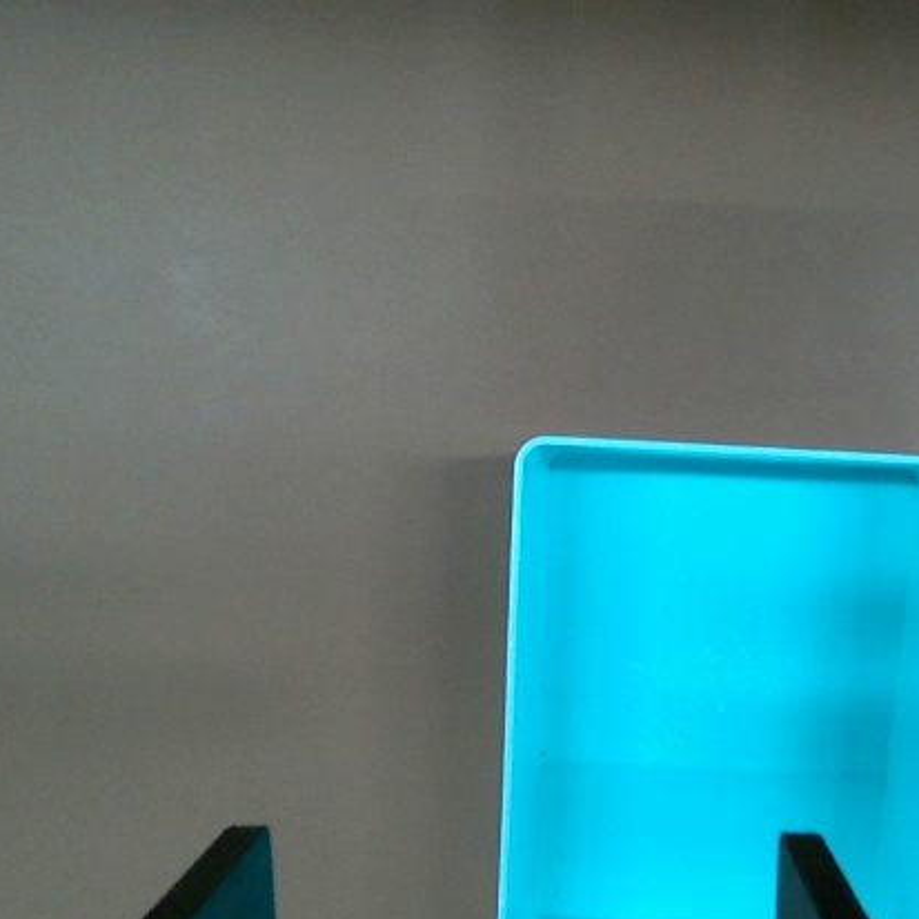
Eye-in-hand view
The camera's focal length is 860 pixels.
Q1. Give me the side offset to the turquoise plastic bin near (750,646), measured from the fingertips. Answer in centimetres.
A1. Right by 11 cm.

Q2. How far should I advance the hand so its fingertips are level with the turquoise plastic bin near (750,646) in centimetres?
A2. 35 cm.

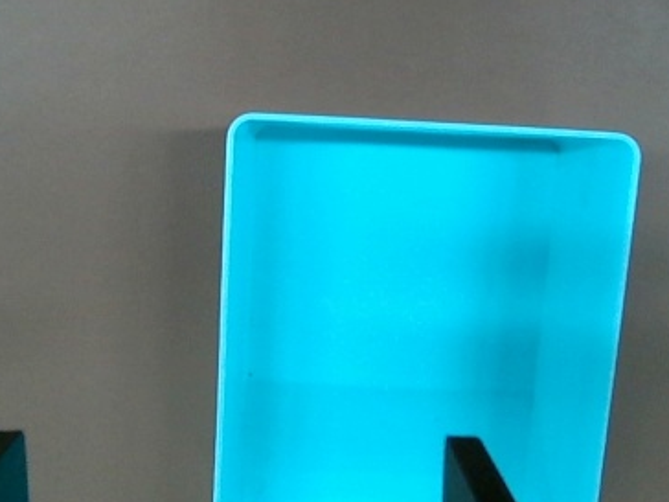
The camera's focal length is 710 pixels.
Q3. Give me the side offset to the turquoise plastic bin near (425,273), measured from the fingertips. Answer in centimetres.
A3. Right by 11 cm.

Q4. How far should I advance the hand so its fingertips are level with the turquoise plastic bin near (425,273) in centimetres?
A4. 35 cm.

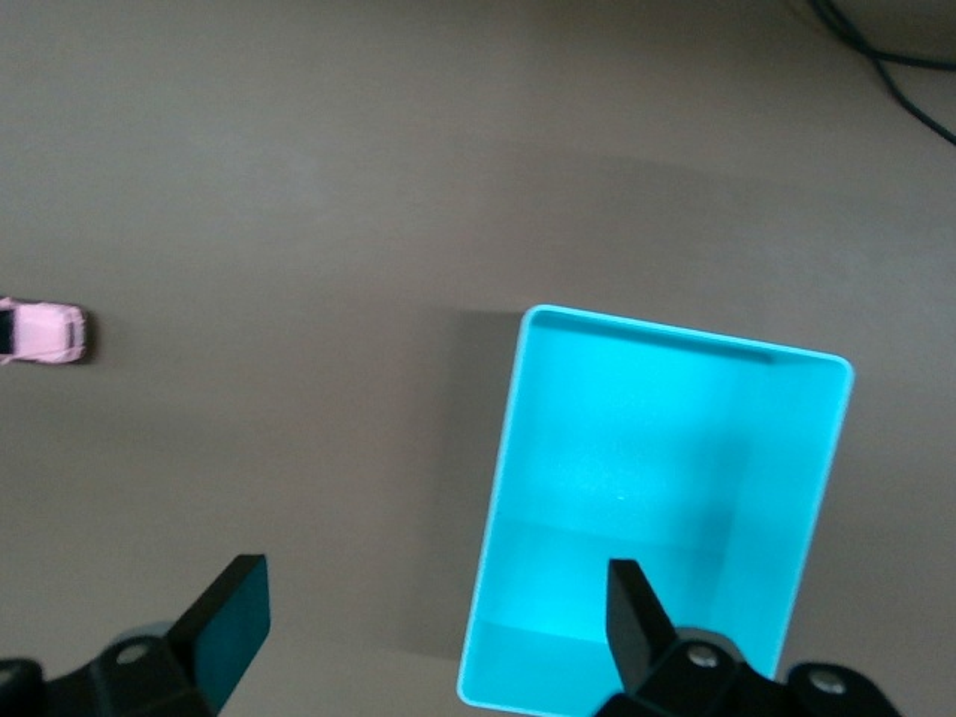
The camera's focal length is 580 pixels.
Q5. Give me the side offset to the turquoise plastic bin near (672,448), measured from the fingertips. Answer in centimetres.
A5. Right by 19 cm.

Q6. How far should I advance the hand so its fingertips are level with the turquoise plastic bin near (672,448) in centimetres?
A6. 35 cm.

